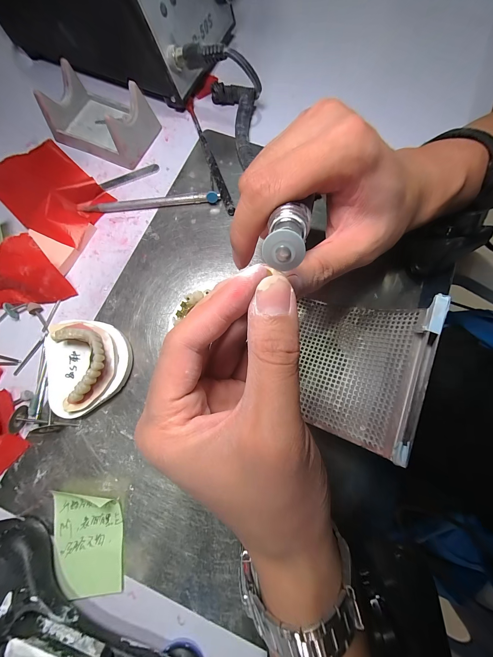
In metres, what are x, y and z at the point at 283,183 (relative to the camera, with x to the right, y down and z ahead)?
(0.016, -0.061, 0.104)

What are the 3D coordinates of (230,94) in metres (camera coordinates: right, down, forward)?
(-0.018, -0.258, 0.272)

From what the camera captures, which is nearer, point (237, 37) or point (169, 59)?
point (169, 59)

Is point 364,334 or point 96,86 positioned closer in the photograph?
point 364,334

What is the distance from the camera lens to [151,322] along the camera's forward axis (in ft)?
0.72

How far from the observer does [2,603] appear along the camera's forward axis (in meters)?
0.15

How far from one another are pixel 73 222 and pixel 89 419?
0.18 metres

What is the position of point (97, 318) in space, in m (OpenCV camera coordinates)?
(-0.135, -0.009, 0.223)

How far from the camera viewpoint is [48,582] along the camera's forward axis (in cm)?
16.5

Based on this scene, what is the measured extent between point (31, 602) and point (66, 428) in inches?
4.05

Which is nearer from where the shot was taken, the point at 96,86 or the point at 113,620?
the point at 113,620

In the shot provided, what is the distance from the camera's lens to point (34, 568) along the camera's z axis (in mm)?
163

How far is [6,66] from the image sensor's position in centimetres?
31.0

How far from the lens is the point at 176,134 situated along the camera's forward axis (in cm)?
27.4

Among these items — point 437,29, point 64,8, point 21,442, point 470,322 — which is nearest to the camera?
point 21,442

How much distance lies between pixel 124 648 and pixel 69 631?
0.114 feet

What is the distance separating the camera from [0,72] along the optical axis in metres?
0.31

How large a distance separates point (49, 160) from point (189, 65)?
175 millimetres

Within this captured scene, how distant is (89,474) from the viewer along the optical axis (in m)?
0.19

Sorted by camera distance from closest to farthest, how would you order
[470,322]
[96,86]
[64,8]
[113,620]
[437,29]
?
[113,620] < [64,8] < [96,86] < [470,322] < [437,29]

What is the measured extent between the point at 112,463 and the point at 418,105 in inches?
50.17

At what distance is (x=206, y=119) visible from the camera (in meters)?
0.28

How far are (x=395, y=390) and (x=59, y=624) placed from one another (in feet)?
0.83
